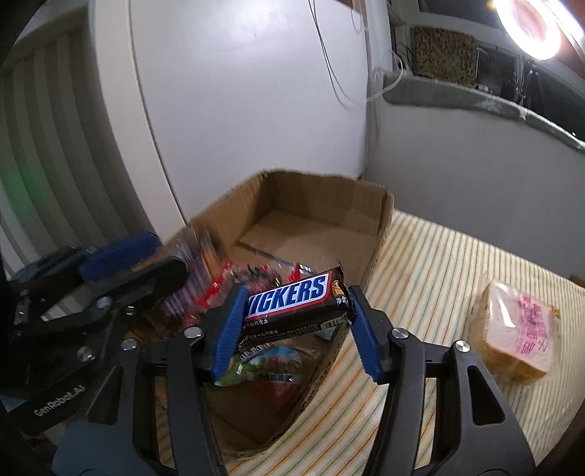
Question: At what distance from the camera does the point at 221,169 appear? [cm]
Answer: I'd say 26.0 cm.

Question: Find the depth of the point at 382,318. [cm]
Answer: 7.9 cm, roughly.

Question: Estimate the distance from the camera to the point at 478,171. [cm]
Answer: Looks like 46.1 cm.

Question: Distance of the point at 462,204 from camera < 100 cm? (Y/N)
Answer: Y

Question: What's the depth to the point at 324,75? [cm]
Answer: It's 36.0 cm away.

